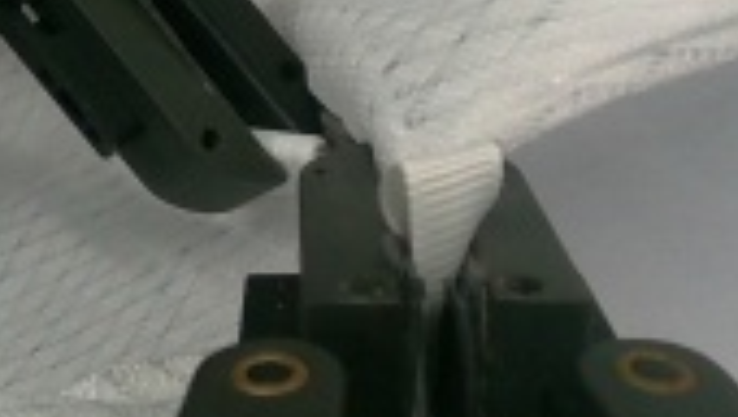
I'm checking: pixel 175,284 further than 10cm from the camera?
Yes
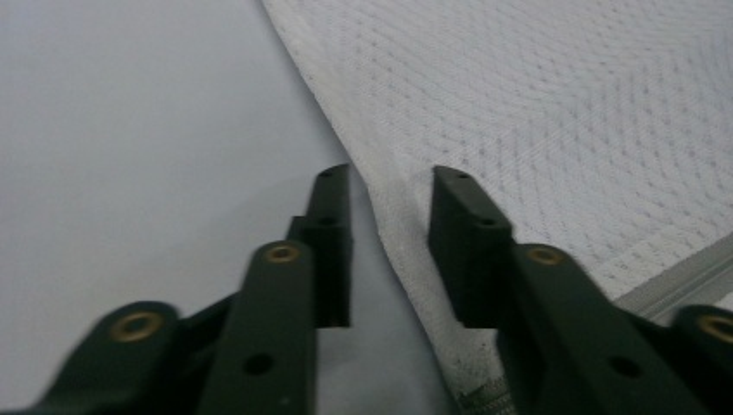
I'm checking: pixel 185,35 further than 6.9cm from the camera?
Yes
